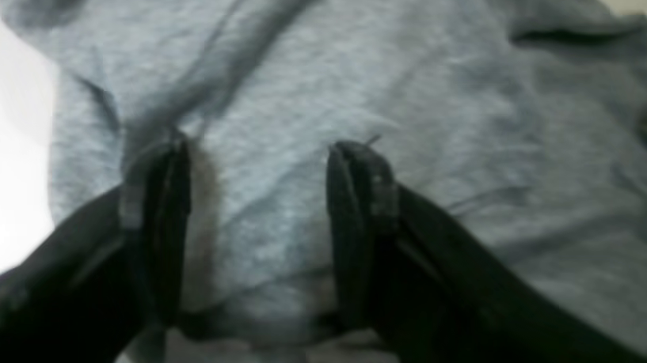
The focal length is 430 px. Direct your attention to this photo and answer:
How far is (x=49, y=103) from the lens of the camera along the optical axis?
13.4 cm

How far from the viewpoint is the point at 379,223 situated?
8.1cm

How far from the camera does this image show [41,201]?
128 mm

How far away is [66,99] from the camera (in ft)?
0.433

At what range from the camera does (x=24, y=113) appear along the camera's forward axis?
132 millimetres

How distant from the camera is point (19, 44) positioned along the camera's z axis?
0.136 metres

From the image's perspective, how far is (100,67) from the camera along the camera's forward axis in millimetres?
132

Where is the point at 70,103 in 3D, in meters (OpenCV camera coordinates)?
(-0.082, -0.026, 0.132)

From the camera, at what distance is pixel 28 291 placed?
0.186ft

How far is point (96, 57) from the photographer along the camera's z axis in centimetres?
13.3
